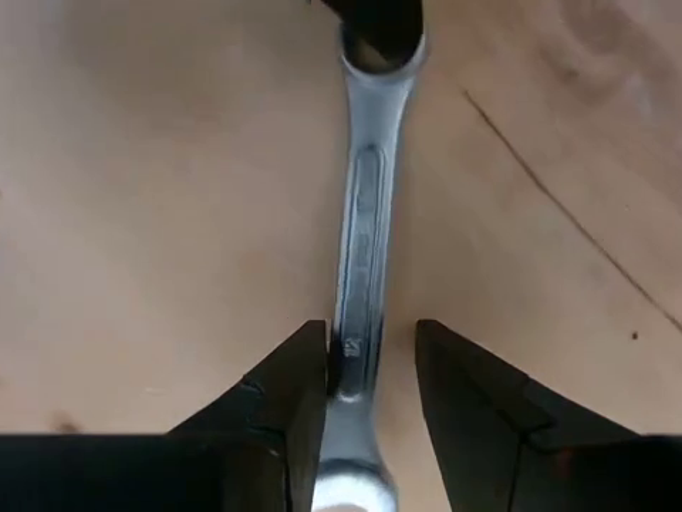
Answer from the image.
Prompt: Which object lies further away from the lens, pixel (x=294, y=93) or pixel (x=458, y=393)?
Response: pixel (x=294, y=93)

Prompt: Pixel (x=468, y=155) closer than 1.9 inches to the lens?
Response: Nope.

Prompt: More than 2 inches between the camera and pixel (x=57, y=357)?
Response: Yep.

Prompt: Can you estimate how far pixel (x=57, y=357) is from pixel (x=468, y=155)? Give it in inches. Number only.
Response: 4.8

